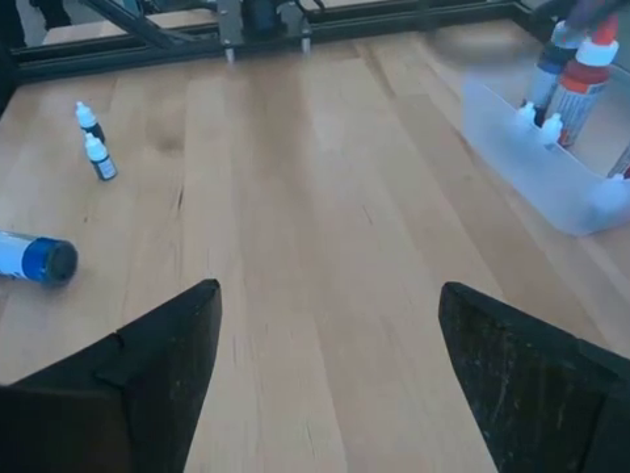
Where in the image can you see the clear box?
[582,178]

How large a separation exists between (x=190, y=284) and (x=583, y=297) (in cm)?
29.2

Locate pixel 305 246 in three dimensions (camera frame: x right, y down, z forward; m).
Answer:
(-0.009, 0.008, 0.355)

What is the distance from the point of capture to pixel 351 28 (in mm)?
609

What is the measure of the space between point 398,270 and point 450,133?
196mm

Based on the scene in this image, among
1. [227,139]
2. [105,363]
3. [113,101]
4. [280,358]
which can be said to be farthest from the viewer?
[113,101]

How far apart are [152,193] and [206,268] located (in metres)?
0.12

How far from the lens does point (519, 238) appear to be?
0.35 meters

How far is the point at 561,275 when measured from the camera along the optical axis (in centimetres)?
33.1

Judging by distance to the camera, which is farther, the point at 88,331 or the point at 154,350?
the point at 88,331

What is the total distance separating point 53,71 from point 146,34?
143mm

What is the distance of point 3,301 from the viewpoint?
1.056 feet

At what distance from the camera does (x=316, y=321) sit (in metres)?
0.31

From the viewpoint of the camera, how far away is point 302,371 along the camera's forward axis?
11.11 inches

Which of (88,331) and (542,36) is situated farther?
(542,36)

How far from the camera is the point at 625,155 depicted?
0.34 m

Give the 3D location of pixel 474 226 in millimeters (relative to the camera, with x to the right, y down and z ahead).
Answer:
(134, -8, 365)

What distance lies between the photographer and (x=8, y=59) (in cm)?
54.6
